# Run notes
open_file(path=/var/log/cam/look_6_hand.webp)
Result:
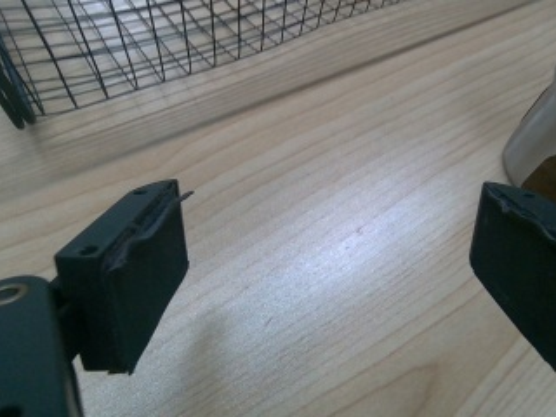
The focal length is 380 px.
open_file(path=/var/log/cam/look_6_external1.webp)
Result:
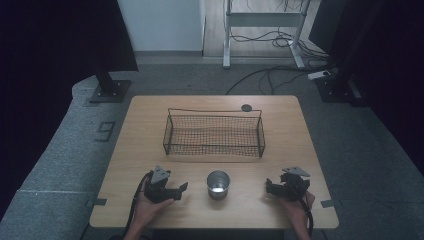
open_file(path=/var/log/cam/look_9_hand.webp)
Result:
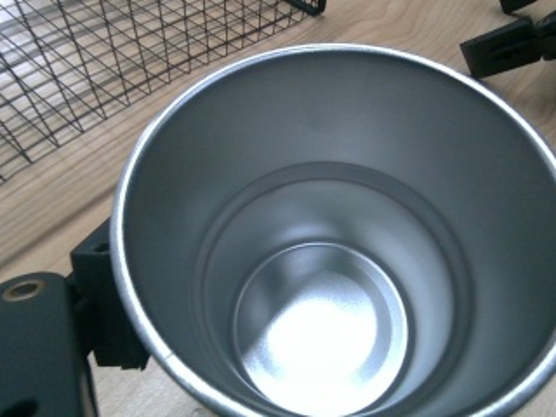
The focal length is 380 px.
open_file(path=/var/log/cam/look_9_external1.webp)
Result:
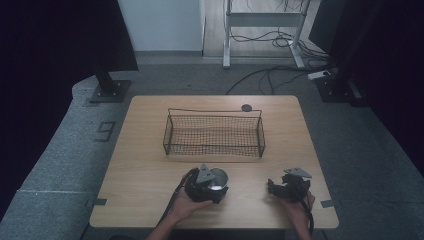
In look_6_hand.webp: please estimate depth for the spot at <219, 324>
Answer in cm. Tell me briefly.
Maybe 13 centimetres.
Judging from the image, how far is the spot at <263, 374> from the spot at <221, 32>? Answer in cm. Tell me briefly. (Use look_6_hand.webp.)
Around 18 centimetres, point to point.
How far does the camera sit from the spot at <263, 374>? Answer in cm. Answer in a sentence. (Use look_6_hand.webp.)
It's roughly 12 centimetres from the lens.
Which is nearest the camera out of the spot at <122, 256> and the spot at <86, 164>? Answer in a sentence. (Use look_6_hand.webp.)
The spot at <122, 256> sits closer.
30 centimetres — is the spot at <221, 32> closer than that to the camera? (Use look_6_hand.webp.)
Yes.
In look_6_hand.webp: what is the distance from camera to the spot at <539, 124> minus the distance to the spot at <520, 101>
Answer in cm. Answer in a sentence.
I'd say -5 centimetres.
